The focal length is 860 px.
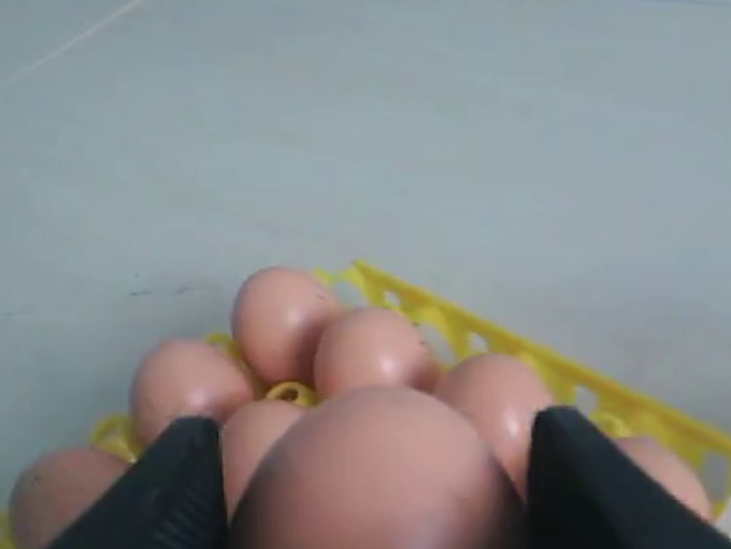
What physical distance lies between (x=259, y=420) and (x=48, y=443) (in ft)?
0.599

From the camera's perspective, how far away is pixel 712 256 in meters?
0.366

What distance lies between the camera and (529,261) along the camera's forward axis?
1.293ft

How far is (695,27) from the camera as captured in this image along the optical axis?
503 millimetres

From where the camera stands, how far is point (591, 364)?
0.341 m

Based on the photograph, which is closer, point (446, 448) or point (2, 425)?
point (446, 448)

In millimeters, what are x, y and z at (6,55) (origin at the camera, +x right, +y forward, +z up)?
(-324, 775, 198)

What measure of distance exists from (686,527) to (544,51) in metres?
0.478

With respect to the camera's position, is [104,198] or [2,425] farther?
[104,198]

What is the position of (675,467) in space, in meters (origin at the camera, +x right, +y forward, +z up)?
(0.078, 0.219, -0.048)

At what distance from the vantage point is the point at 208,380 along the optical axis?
0.933 ft

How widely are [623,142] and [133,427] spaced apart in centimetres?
28.3

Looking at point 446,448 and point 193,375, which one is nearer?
point 446,448

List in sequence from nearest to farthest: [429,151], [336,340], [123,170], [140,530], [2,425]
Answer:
[140,530] < [336,340] < [2,425] < [429,151] < [123,170]

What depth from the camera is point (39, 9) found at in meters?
0.844

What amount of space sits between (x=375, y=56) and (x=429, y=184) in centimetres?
16.3

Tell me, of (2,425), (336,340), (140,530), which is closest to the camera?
(140,530)

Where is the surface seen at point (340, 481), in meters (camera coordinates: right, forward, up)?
(-0.003, 0.102, -0.024)

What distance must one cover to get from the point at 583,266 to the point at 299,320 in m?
0.145

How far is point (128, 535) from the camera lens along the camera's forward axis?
0.086 m

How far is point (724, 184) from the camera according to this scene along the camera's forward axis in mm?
397

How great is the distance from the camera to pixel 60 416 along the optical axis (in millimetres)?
403

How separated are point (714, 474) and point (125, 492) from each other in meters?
0.227
